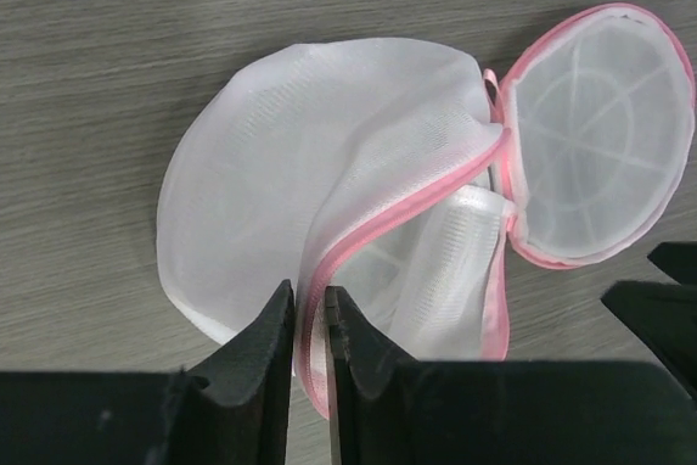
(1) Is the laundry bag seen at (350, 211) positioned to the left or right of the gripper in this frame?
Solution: Right.
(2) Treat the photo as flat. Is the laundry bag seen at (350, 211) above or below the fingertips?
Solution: Above.
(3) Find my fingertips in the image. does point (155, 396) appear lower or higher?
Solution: Lower.
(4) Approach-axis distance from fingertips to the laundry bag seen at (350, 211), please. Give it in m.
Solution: 0.021 metres.
